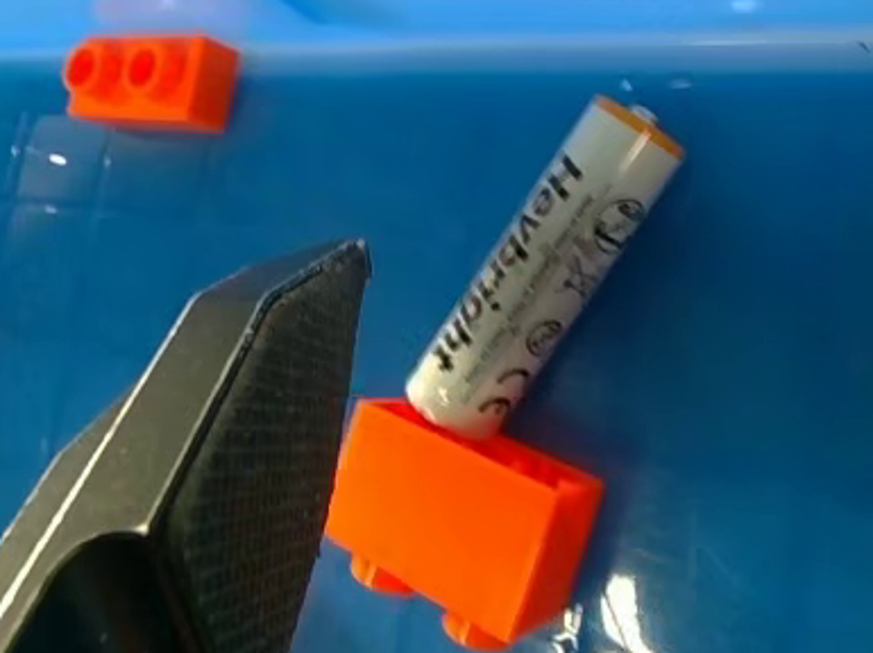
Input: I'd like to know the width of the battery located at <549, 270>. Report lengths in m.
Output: 0.015 metres
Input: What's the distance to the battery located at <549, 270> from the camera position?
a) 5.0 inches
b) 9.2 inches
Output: a)
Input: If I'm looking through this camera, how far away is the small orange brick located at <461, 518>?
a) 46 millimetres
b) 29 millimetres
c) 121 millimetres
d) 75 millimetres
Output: c)
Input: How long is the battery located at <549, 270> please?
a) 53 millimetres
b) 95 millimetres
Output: a)
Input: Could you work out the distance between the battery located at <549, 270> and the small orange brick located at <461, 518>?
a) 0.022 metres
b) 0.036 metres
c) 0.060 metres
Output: b)
